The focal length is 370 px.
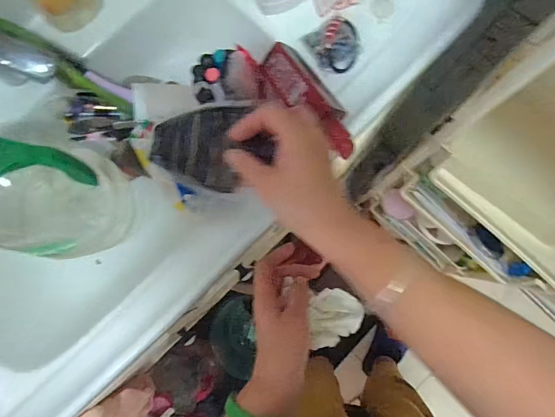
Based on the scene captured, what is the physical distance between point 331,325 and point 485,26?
0.50m

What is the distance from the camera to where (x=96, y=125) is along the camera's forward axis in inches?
20.75

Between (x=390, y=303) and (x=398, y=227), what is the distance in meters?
0.67

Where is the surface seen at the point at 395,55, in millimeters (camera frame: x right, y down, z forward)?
(155, -200, 480)

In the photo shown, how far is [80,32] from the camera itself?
1.783 ft

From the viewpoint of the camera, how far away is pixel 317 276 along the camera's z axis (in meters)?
0.41

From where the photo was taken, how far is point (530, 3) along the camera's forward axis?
18.18 inches

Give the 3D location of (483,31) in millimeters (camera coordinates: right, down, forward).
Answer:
(313, -269, 560)

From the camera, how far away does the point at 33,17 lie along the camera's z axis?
1.631 feet

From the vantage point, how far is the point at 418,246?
87.0 centimetres

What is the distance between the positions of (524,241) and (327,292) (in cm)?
31.8

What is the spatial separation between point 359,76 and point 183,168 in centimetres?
26.4

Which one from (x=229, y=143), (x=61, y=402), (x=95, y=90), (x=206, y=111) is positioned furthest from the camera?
(x=95, y=90)

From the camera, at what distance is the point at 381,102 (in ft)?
1.54

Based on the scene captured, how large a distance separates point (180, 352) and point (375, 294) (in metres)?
0.86

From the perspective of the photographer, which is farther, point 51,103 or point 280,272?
point 51,103

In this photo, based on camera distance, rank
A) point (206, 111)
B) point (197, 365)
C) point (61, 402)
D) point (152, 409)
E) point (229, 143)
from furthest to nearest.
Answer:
1. point (197, 365)
2. point (152, 409)
3. point (61, 402)
4. point (206, 111)
5. point (229, 143)

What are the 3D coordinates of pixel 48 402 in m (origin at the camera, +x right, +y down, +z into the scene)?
(-0.292, 0.248, 0.470)

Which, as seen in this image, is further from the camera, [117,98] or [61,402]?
[117,98]

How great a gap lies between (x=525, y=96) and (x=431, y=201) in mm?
198

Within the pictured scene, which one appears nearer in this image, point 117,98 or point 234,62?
point 234,62

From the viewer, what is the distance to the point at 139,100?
525mm

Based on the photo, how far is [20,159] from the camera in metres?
0.40
